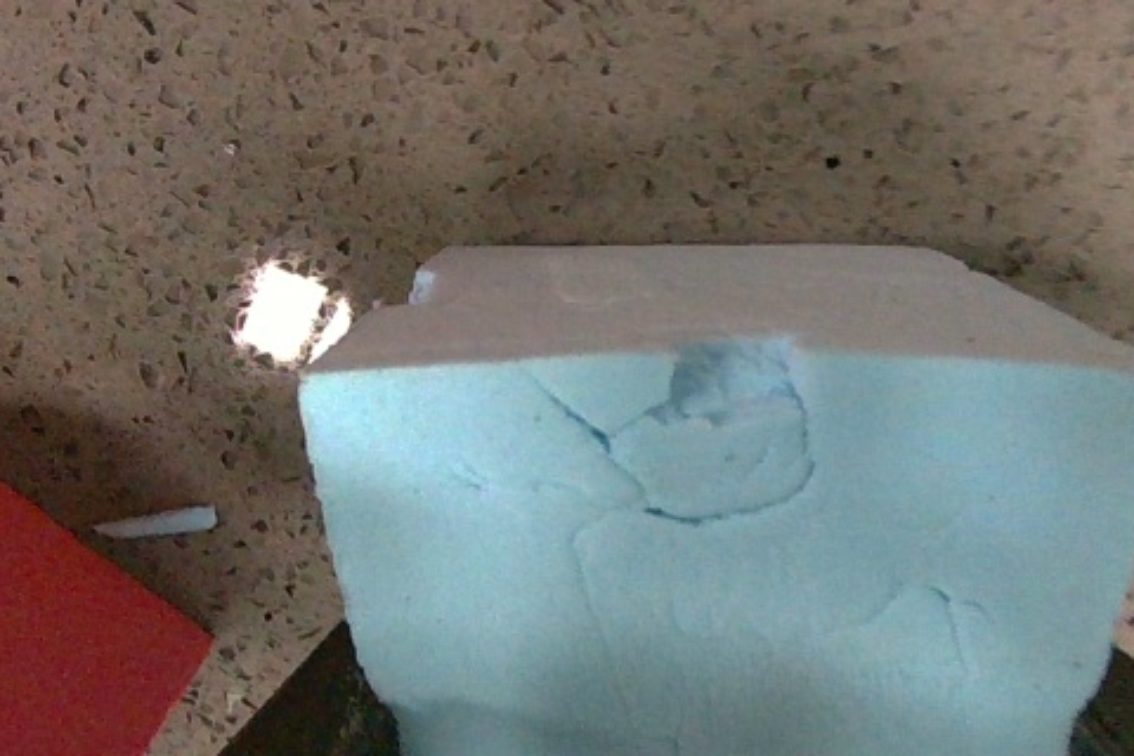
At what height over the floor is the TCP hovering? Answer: The tips are 3.6 centimeters up.
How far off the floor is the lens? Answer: The camera is at 12.9 centimeters.
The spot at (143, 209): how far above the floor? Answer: Its height is 0.0 centimeters.
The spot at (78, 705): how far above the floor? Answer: It's 2.8 centimeters up.
